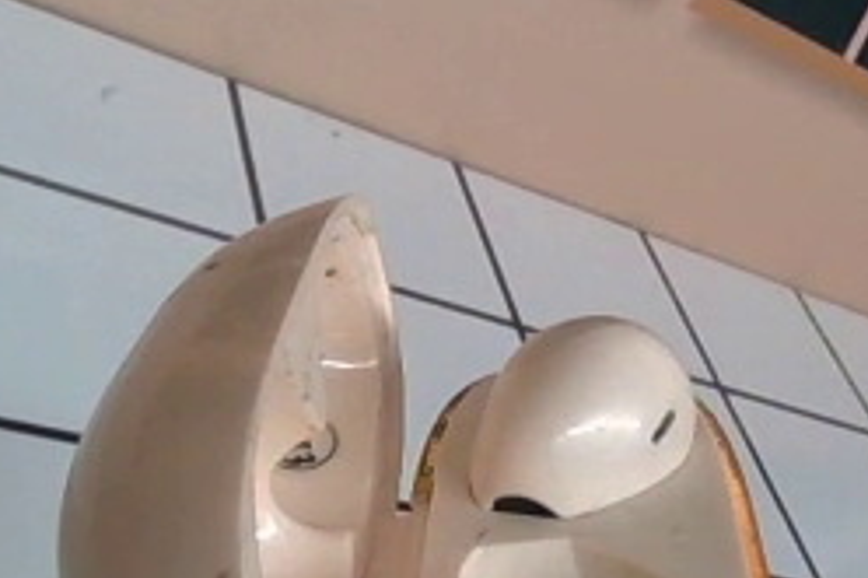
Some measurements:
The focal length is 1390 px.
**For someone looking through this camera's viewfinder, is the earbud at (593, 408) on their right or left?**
right

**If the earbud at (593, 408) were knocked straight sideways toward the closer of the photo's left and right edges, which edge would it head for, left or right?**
right

